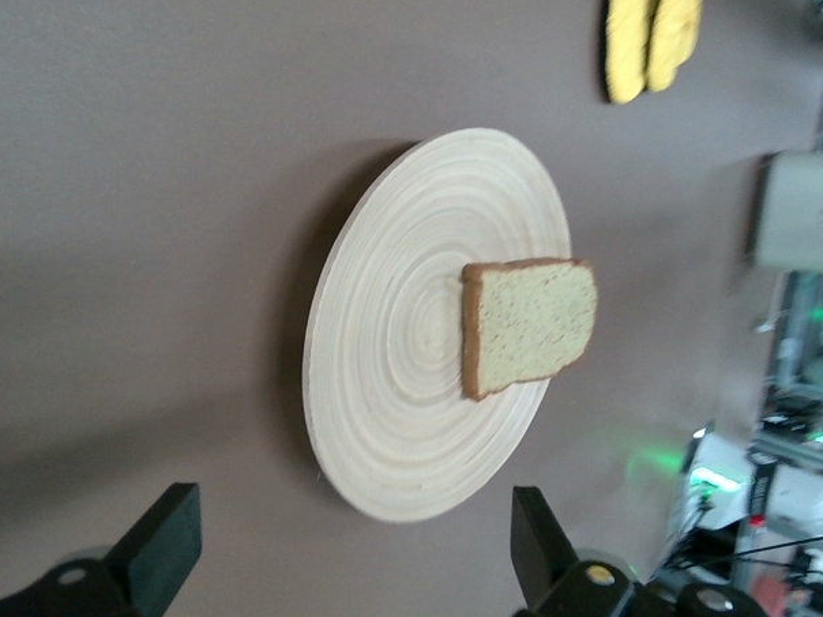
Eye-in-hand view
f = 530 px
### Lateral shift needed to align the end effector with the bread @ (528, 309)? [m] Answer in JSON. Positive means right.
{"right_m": 0.126}

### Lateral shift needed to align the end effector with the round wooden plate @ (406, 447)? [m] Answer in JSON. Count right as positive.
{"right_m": 0.022}

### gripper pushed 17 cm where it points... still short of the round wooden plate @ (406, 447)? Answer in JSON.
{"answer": true}

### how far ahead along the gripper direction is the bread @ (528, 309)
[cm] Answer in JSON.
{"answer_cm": 28.9}

